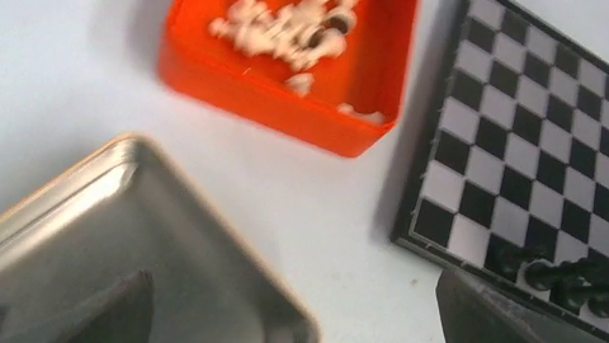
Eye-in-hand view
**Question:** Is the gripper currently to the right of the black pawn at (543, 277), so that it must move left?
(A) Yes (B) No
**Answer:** B

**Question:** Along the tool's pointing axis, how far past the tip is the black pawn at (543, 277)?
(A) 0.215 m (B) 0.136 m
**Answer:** B

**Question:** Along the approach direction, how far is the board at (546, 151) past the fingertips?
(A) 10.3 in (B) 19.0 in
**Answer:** A

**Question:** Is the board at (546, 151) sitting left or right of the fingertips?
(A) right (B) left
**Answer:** A

